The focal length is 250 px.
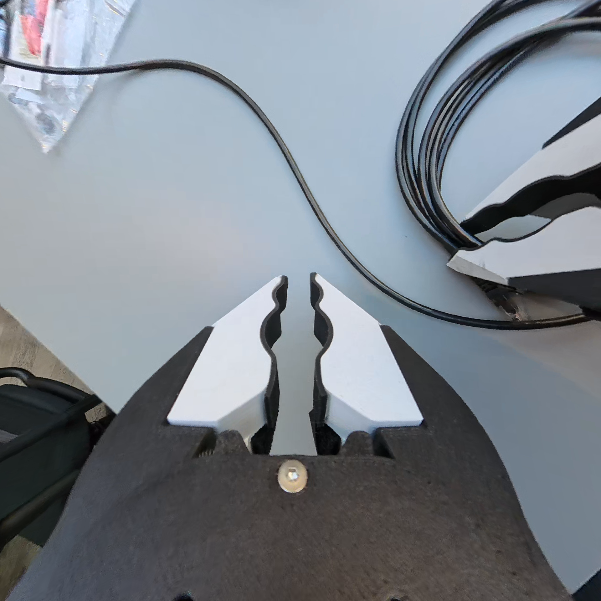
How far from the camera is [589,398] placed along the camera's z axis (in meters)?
0.168

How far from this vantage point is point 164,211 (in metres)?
0.260

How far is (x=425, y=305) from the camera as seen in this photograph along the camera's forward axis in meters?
0.195

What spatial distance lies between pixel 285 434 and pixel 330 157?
0.248 metres

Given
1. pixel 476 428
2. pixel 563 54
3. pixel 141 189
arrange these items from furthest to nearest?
1. pixel 141 189
2. pixel 563 54
3. pixel 476 428

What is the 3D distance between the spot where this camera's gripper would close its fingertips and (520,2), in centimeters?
23.0

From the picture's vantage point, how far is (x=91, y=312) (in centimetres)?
29.9

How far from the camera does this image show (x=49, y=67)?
28.1 cm

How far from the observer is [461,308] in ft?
0.615

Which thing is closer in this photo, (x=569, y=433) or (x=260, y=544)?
(x=260, y=544)

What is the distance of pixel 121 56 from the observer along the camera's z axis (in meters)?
0.263

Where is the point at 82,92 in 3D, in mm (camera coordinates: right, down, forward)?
(-244, -232, 281)

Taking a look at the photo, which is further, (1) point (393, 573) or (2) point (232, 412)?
(2) point (232, 412)

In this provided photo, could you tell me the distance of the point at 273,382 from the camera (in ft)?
0.242

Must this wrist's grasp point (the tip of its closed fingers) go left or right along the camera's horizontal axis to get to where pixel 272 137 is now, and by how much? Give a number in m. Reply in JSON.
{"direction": "left", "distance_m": 0.024}

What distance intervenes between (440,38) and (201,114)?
0.204m

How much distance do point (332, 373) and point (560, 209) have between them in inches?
6.17

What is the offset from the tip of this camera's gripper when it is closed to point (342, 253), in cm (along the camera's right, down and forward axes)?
(3.5, -2.5, 5.8)

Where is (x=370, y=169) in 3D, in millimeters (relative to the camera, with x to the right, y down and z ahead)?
(56, -104, 201)

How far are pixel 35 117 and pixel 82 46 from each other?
10.4cm

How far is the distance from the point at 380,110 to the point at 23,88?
43.0 cm

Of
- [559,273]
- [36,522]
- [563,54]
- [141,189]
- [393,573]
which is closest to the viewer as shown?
[393,573]

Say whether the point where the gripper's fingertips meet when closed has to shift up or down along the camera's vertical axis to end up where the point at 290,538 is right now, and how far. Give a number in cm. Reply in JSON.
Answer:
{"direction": "down", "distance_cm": 5.4}

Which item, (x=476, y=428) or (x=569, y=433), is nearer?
(x=476, y=428)

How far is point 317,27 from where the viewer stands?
0.675ft

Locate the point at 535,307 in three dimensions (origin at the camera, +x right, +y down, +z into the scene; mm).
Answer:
(162, 5, 174)

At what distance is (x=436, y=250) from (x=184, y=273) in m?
0.232
